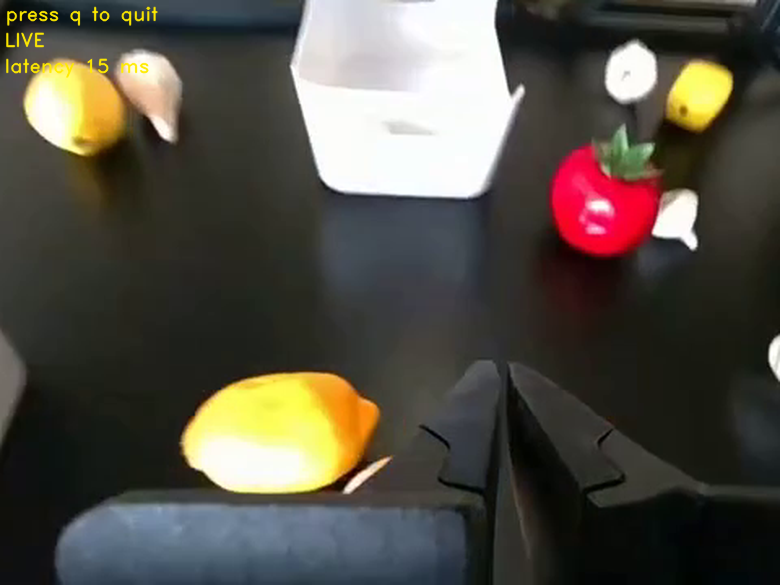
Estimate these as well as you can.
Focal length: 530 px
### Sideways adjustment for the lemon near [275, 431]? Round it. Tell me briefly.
Roughly 8 cm left for the lemon near [275, 431].

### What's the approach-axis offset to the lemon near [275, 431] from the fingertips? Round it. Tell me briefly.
Something like 8 cm.

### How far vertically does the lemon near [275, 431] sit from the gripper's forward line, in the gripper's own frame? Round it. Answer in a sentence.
Nudge it 7 cm down.

